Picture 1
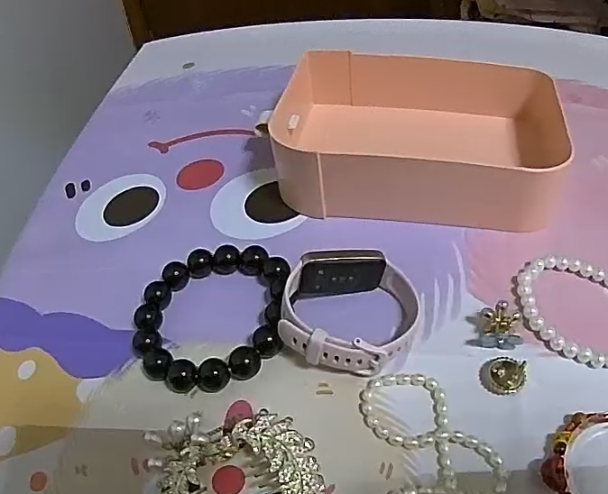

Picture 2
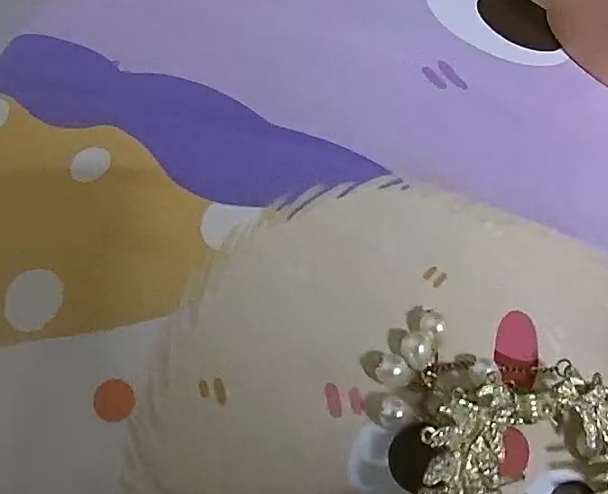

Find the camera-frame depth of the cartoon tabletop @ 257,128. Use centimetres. 16.7 centimetres
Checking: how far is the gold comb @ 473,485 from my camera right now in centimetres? 12.2 centimetres
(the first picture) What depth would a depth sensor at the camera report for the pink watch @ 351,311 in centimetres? 27.8 centimetres
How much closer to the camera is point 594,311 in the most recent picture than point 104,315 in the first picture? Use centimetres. 14.9 centimetres
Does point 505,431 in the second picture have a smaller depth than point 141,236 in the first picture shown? yep
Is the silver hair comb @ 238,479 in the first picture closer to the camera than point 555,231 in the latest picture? nope
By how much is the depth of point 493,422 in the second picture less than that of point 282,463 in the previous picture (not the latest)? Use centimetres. 9.6 centimetres
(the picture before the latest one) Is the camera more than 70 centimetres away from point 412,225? nope
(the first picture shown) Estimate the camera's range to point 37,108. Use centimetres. 109.0 centimetres
